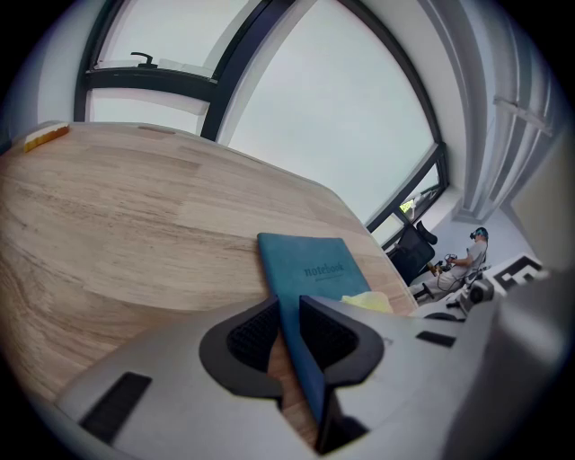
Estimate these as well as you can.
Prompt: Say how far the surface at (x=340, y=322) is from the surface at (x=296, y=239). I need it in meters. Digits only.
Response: 0.114

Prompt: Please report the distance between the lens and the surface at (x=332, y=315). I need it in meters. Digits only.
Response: 0.070

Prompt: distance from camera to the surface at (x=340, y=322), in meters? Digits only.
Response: 0.061

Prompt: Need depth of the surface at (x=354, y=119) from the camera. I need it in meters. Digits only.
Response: 0.652

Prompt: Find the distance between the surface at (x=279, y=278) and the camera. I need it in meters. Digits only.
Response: 0.120

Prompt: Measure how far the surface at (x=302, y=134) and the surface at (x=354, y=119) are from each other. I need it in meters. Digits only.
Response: 0.355

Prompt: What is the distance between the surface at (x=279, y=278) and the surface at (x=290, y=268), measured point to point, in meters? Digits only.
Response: 0.019

